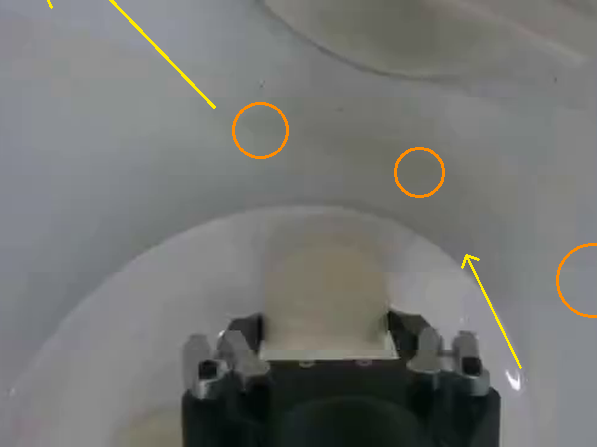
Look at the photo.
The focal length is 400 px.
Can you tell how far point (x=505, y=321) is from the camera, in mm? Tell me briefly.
Roughly 267 millimeters.

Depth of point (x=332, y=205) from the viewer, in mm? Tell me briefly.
Depth: 247 millimeters.

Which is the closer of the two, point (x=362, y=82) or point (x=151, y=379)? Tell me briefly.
Pretty sure it's point (x=151, y=379).

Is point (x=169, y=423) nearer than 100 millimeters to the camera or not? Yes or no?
No.

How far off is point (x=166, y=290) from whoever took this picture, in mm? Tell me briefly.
It's about 213 millimeters away.

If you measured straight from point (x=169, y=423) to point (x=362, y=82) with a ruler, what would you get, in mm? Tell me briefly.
About 228 millimeters.

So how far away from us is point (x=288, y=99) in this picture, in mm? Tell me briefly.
Somewhere near 244 millimeters.

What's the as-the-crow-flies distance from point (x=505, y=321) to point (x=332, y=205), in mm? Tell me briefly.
About 144 millimeters, straight-line.

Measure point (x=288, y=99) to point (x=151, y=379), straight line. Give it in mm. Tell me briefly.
I'd say 176 millimeters.

